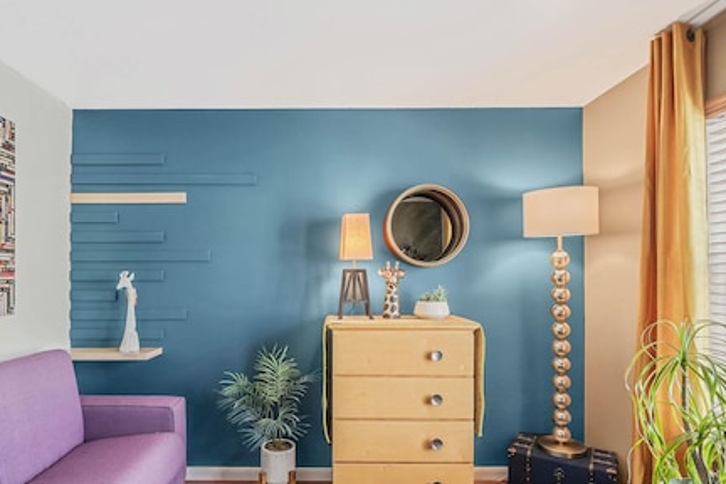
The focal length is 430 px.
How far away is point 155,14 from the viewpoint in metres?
1.84

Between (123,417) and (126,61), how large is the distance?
1914 millimetres

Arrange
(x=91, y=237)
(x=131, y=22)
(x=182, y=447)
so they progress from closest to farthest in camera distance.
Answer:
(x=131, y=22)
(x=182, y=447)
(x=91, y=237)

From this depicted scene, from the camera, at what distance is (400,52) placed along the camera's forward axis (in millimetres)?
2234

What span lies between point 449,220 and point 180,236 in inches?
71.0

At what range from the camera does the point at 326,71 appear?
2411 millimetres

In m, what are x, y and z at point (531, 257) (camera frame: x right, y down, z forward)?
(1.10, 0.12, 2.96)

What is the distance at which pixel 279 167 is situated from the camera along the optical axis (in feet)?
9.44

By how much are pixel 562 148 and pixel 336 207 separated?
60.6 inches

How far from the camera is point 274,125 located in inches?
114

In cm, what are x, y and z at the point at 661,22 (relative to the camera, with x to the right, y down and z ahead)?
(131, -96, 209)

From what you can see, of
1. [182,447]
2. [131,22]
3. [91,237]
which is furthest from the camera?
[91,237]

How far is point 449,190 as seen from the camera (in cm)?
291

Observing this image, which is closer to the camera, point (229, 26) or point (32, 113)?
point (229, 26)

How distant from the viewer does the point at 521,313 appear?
2932mm

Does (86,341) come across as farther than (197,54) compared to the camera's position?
Yes

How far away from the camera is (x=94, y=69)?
90.9 inches

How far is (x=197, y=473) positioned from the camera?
2668mm

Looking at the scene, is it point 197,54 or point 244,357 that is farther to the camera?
point 244,357

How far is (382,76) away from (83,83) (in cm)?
174

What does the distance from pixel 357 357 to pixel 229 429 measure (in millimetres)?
1128

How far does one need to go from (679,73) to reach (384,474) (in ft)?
7.76

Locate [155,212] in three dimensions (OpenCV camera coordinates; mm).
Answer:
(-1403, -192, 2804)
